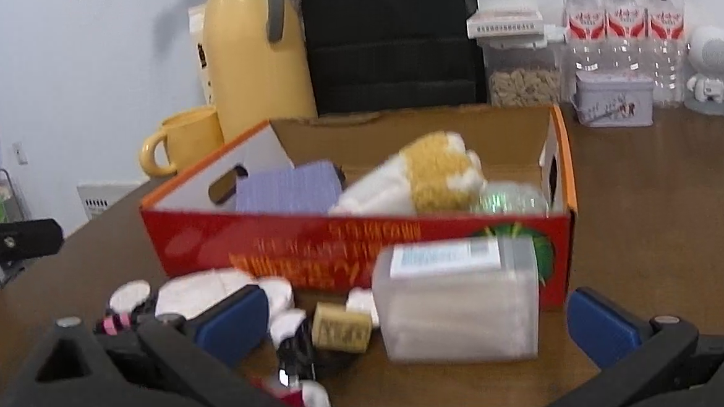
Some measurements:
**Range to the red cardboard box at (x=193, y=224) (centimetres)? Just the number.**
31.1

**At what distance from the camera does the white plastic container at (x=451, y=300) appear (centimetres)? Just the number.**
22.7

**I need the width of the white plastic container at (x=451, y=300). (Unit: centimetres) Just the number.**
8.3

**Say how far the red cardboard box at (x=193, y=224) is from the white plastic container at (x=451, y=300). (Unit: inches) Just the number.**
8.0

